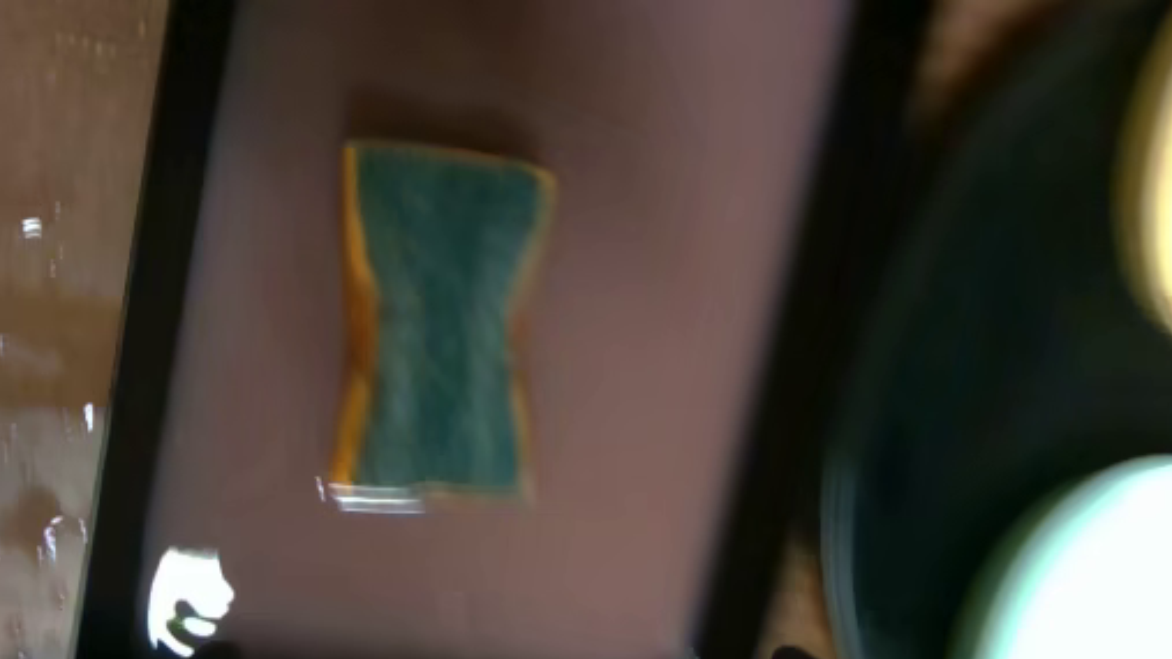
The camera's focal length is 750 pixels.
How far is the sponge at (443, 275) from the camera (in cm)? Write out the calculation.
Physical size ≈ 8.8 cm
Opposite edges: (431, 489), (451, 149)
Size in the image = √((451 - 431)² + (489 - 149)²) = 341 px
Distance = focal length × physical size / size in the image = 750 × 8.8 / 341 = 19.4 cm
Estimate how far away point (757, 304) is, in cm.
24.2
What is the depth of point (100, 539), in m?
0.209
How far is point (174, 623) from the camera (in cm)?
21.8
